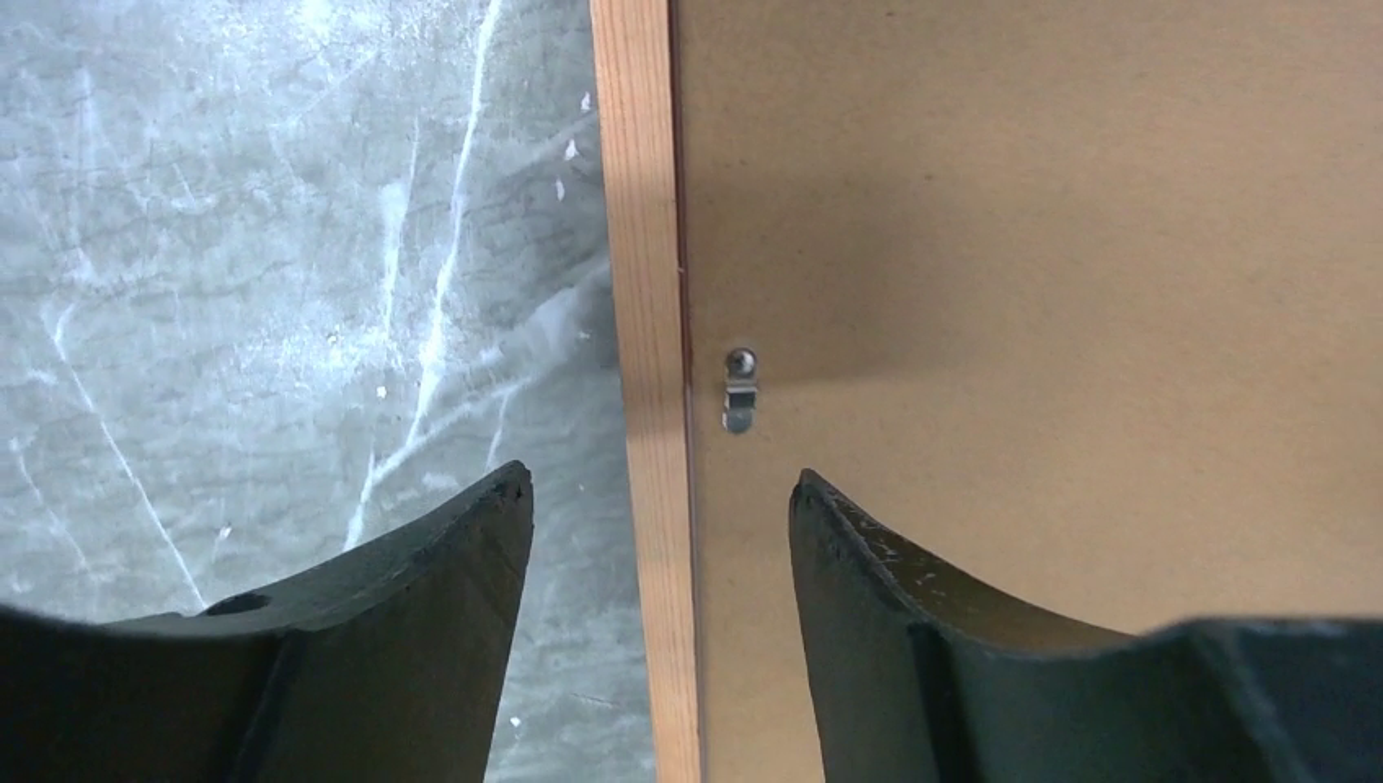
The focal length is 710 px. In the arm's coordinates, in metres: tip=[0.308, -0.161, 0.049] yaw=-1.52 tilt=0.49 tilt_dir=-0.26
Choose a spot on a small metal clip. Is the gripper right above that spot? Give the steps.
Small metal clip: pixel (739, 392)
Where the gripper would land: (651, 436)
Gap right in the image ≈ 0.023 m
Gap up in the image ≈ 0.006 m
Image right, in the arm's axes = (cos(yaw), sin(yaw)) = (cos(-1.52), sin(-1.52)) = (0.051, -0.999)
Image up, in the arm's axes = (-sin(yaw), cos(yaw)) = (0.999, 0.051)
Move = gap right * image right + gap up * image up = 0.023 * (0.051, -0.999) + 0.006 * (0.999, 0.051) = (0.007, -0.023) m
New position = tip + move = (0.308, -0.161) + (0.007, -0.023) = (0.315, -0.184) m
Length of the move = sqrt(0.007^2 + (-0.023)^2) = 0.024 m
Lined up (within 0.02 m)? 0.024 >= 0.02, so no
